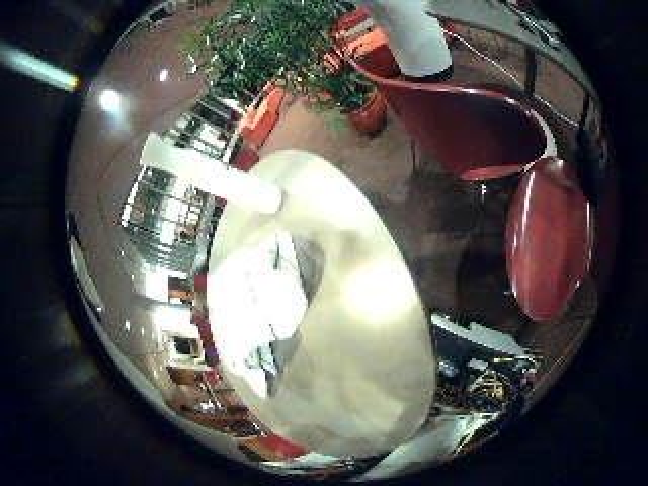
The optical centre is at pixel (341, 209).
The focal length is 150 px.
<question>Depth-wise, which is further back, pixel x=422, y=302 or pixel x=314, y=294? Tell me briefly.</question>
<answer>It's pixel x=314, y=294.</answer>
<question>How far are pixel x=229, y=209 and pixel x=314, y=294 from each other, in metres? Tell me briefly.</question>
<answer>They're about 0.577 m apart.</answer>
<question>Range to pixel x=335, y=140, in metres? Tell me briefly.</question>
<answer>That's 1.587 m.</answer>
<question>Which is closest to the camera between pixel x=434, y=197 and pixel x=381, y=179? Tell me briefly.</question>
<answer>pixel x=434, y=197</answer>
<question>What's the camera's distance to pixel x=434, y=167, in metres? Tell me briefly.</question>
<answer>Somewhere near 0.874 m.</answer>
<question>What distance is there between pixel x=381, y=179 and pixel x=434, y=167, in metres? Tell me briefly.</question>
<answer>It comes to 0.376 m.</answer>
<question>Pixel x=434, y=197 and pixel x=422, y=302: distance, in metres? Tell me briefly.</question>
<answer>It's about 0.878 m.</answer>
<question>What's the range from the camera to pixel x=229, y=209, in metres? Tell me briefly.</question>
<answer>Close to 0.541 m.</answer>
